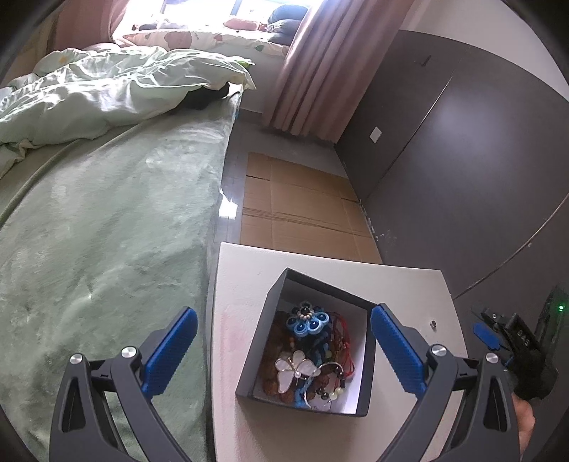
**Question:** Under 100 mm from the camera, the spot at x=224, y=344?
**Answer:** no

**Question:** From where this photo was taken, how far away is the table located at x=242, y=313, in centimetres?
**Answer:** 21.8 cm

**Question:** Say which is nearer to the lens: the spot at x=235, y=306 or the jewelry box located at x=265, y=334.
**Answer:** the jewelry box located at x=265, y=334

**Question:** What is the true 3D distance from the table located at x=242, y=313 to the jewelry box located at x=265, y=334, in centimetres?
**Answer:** 6.1 cm

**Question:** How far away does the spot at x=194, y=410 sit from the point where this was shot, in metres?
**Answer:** 0.147 m

